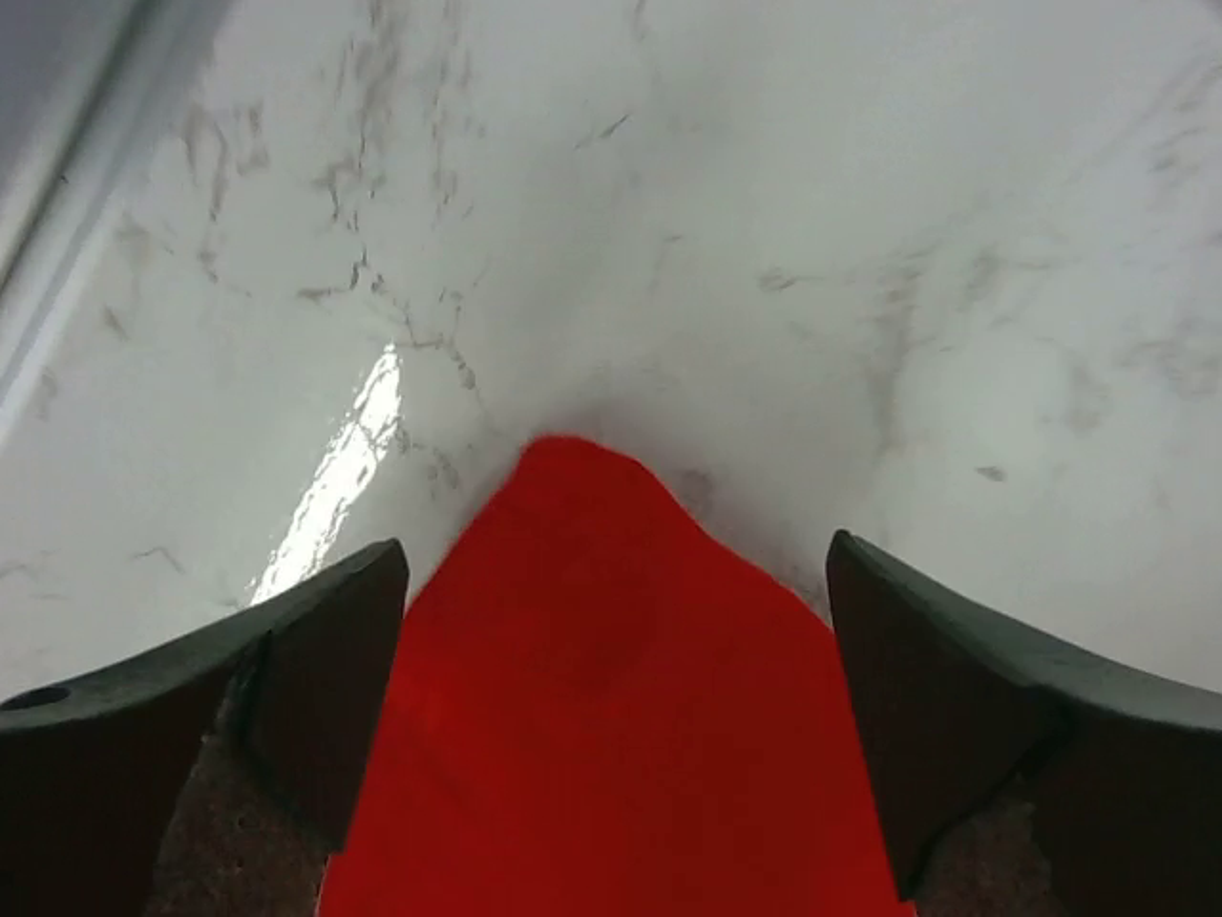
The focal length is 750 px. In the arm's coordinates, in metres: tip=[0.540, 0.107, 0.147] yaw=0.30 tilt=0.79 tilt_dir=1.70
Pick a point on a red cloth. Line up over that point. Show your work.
Red cloth: at (617, 736)
Spot straight below the gripper: (567, 483)
Offset right in the image ~ 0.017 m
Offset up in the image ~ -0.094 m
Image right, in the arm's axes = (cos(yaw), sin(yaw)) = (cos(0.30), sin(0.30)) = (0.955, 0.296)
Image up, in the arm's axes = (-sin(yaw), cos(yaw)) = (-0.296, 0.955)
Move = offset right * image right + offset up * image up = 0.017 * (0.955, 0.296) + (-0.094) * (-0.296, 0.955) = (0.044, -0.085) m
Goal = tip + move = (0.540, 0.107) + (0.044, -0.085) = (0.584, 0.022) m
Distance to move = sqrt(0.044**2 + (-0.085)**2) = 0.096 m
Lined up to begin with (within 0.02 m)? 0.096 >= 0.02, so no
